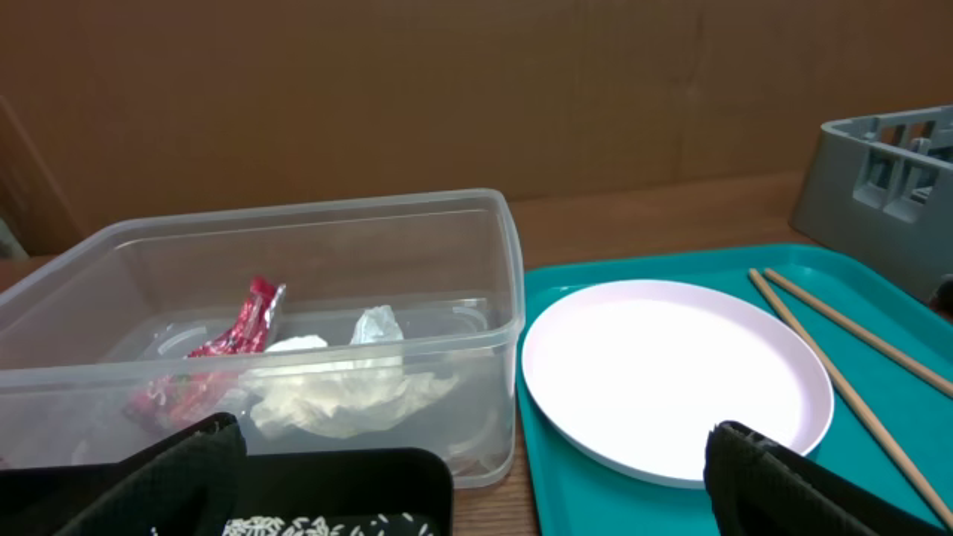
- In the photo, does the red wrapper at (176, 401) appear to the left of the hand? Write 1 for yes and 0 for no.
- 1
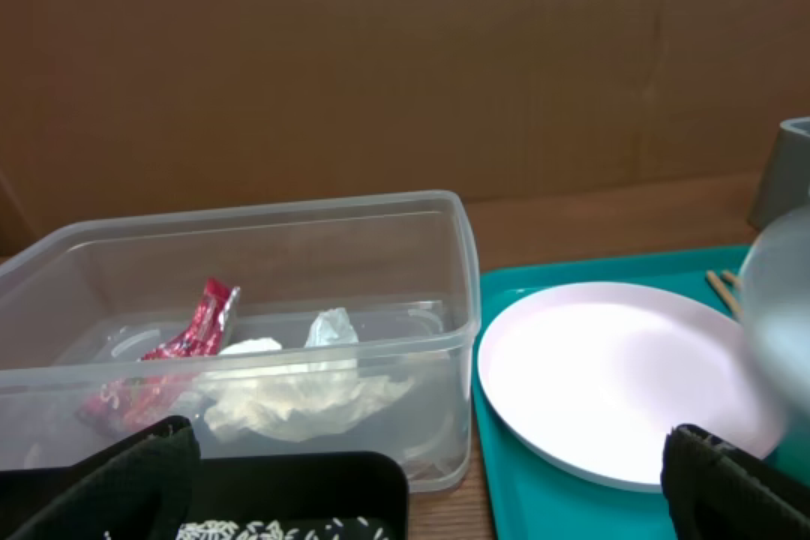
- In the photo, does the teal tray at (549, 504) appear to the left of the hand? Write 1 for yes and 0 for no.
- 0
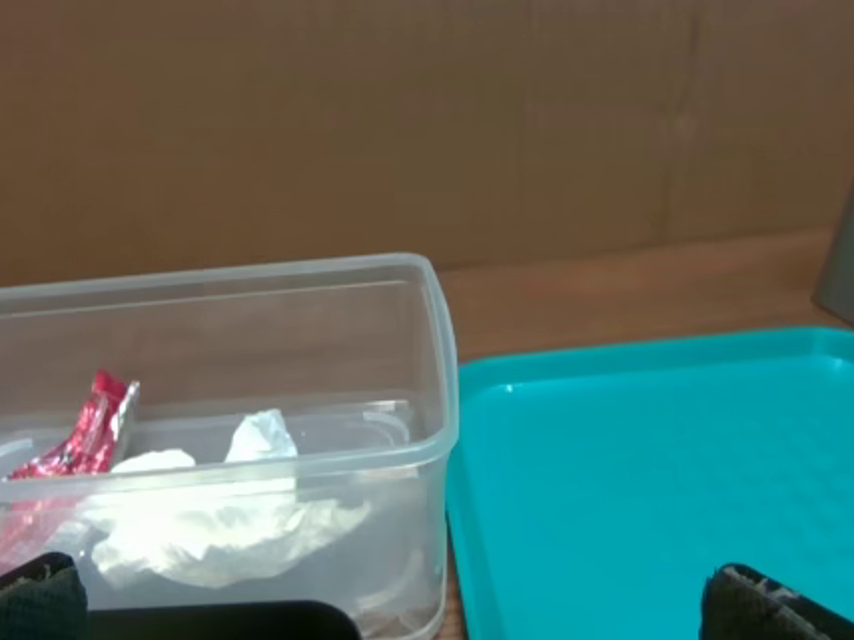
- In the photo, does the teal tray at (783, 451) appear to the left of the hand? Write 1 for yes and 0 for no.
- 0
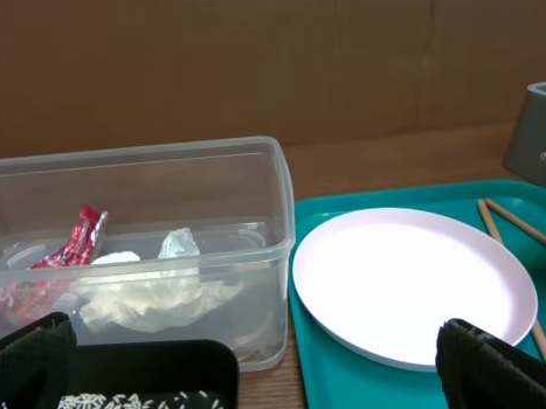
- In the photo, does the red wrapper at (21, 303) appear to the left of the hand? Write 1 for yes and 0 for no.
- 1
